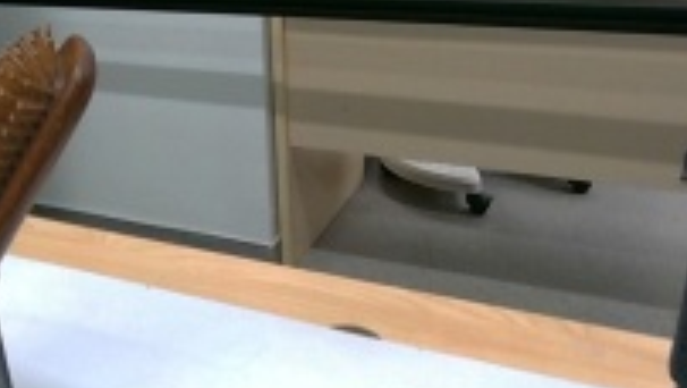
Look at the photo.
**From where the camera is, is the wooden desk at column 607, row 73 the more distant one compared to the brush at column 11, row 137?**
yep

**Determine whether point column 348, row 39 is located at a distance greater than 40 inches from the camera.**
yep

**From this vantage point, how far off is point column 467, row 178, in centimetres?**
I'd estimate 203.3 centimetres.

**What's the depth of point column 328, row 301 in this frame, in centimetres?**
The camera is 55.1 centimetres from point column 328, row 301.

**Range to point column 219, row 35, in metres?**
It's about 1.556 metres away.

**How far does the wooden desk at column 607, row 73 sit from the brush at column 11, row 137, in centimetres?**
Somewhere around 124.5 centimetres.

